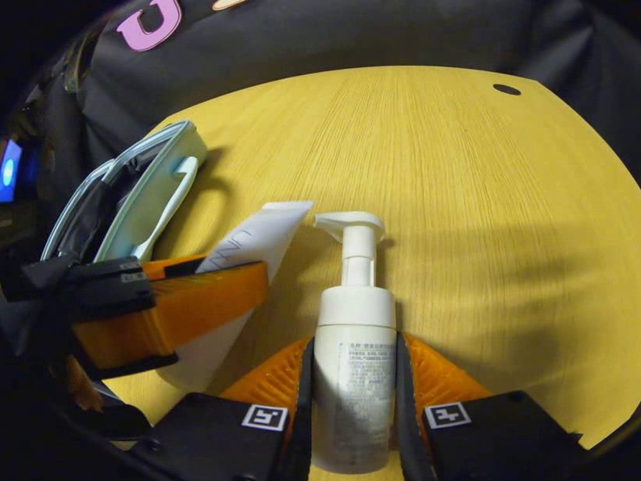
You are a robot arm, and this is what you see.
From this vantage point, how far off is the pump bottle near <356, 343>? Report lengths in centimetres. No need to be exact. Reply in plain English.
The pump bottle near <356, 343> appears at a camera distance of 11 centimetres.

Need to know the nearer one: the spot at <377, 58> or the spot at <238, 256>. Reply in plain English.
For the spot at <377, 58> versus the spot at <238, 256>, closer to the camera is the spot at <238, 256>.

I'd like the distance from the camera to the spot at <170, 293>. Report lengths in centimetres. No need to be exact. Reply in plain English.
The spot at <170, 293> sits 9 centimetres from the camera.

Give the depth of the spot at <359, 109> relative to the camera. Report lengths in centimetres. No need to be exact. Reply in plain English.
The estimated depth of the spot at <359, 109> from the camera is 31 centimetres.

